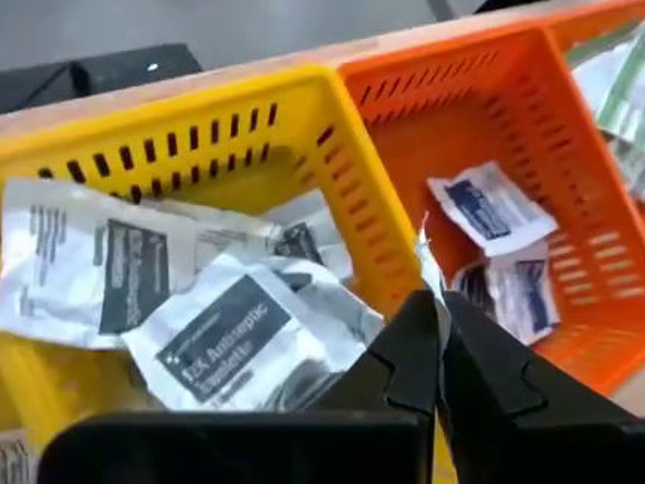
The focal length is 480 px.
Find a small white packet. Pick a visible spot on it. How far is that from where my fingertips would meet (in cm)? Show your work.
Where the fingertips would meet: pixel (436, 324), depth ≈ 11.0 cm
Small white packet: pixel (502, 221), depth ≈ 23.1 cm
Ahead = object depth - fingertip depth = 23.1 - 11.0 = 12.1 cm
Right of the fingertips ≈ 4.3 cm
Down from the fingertips ≈ -2.8 cm
Total distance = √(ahead² + right² + down²) = √(12.1² + 4.3² + (-2.8)²) = 13.1 cm
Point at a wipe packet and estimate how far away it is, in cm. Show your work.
Pixel: (99, 258)
Opposite edges: (87, 348), (102, 194)
Span in the image = √((102 - 87)² + (348 - 194)²) = 155 px
Real span ≈ 4.4 cm
Depth = focal length · real span / span in the image = 480 · 4.4 / 155 = 13.6 cm
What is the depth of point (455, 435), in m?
0.086
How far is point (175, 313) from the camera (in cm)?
13.3
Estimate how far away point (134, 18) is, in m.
1.016
